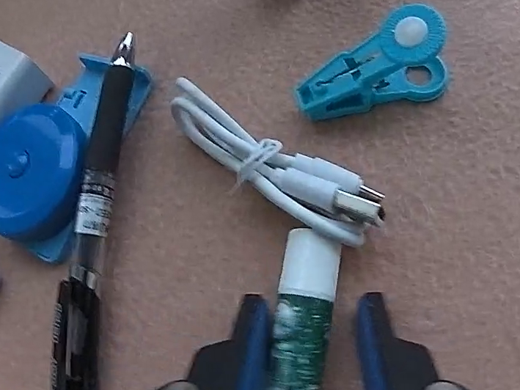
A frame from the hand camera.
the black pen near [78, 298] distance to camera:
12cm
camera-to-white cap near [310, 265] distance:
12cm
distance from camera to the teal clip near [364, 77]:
13cm
